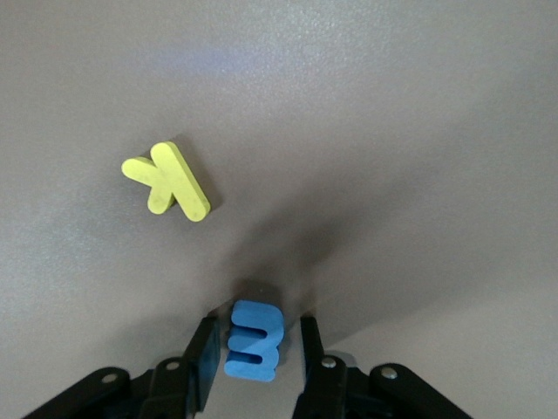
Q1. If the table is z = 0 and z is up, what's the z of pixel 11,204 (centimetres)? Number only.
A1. 0.0

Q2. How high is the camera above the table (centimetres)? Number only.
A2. 13.6

